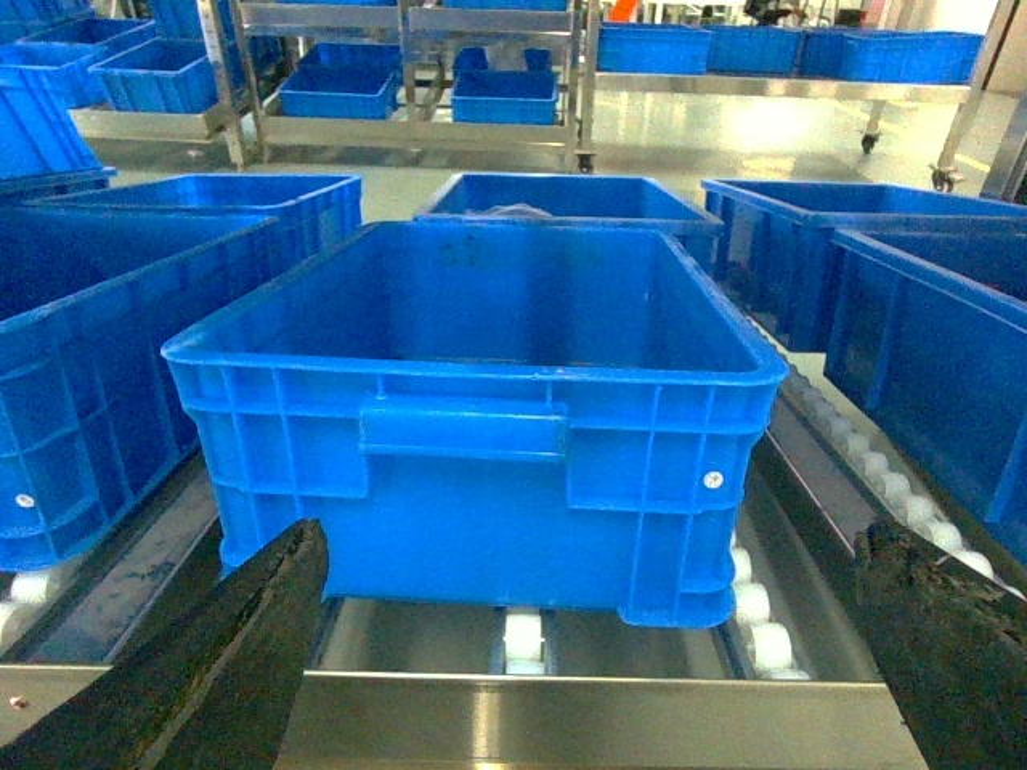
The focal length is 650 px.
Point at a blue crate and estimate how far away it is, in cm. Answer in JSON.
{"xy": [501, 405], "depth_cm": 31.3}
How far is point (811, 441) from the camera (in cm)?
57.6
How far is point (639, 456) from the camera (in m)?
0.328
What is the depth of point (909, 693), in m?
0.087
